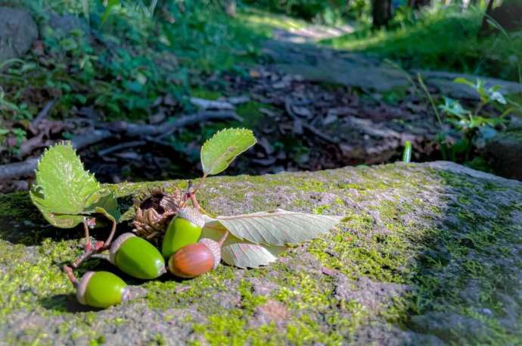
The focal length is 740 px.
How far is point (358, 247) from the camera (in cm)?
28.5
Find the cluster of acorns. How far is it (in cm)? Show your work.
Location: (149, 255)
Opposite edges: (76, 296), (203, 222)
Span in pixels = sqrt((203 - 76)^2 + (296 - 222)^2) = 147 px
Real span: about 5.1 cm
Depth = focal length * real span / span in pixels = 740 * 5.1 / 147 = 25.7 cm
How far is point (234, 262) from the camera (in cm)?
27.0
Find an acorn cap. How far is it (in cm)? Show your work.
Location: (83, 287)
Opposite edges: (79, 302), (88, 272)
Span in pixels = sqrt((88 - 79)^2 + (302 - 272)^2) = 31 px
Real span: about 1.0 cm
Depth = focal length * real span / span in pixels = 740 * 1.0 / 31 = 23.9 cm
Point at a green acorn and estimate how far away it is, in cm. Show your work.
Location: (137, 257)
Opposite edges: (113, 243), (165, 272)
Span in pixels = sqrt((165 - 113)^2 + (272 - 243)^2) = 60 px
Real span: about 2.1 cm
Depth = focal length * real span / span in pixels = 740 * 2.1 / 60 = 25.9 cm
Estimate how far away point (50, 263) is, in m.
0.268
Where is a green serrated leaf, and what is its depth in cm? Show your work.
Location: (276, 225)
Opposite edges: (205, 225), (343, 218)
Span in pixels = sqrt((343 - 205)^2 + (225 - 218)^2) = 138 px
Real span: about 5.1 cm
Depth = focal length * real span / span in pixels = 740 * 5.1 / 138 = 27.3 cm
